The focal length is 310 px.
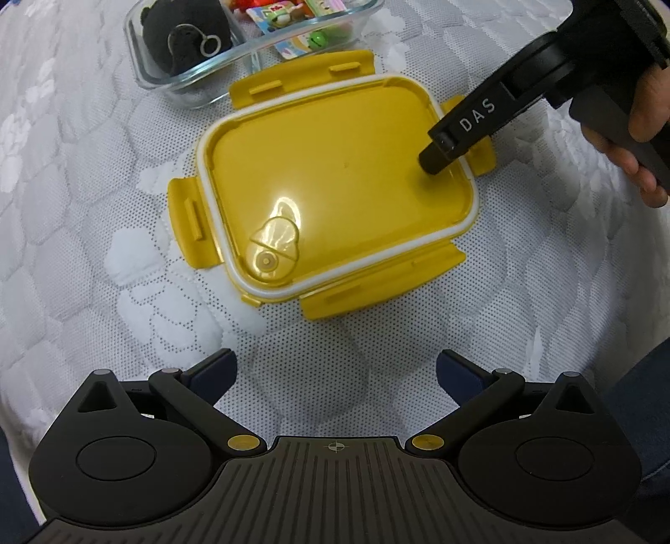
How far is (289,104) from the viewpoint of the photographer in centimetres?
21.4

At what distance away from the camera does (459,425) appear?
0.212ft

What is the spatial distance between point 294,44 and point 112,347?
285mm

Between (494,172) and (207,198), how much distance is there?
23.1 cm

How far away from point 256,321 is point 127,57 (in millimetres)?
291

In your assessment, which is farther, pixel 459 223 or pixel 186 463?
pixel 459 223

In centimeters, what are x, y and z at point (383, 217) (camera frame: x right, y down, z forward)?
(3.7, -3.9, 21.8)

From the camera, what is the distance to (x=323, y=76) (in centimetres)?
21.7

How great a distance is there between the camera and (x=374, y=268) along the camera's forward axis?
0.212 m

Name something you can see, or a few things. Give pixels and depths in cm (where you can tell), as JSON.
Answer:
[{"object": "clear glass divided container", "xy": [142, 79]}, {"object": "metal key ring", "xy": [203, 47]}, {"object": "small raised vent valve", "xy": [272, 247], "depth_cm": 20.4}]

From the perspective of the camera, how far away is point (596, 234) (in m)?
0.247

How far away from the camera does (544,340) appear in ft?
0.766

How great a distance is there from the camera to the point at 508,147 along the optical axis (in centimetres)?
23.9

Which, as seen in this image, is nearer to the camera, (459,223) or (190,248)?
(190,248)

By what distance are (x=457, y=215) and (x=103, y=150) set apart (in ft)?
0.984

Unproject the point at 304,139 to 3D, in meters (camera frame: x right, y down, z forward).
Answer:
(-0.019, -0.097, 0.216)

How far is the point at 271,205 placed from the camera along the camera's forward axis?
210 millimetres

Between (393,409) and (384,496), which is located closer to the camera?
(384,496)
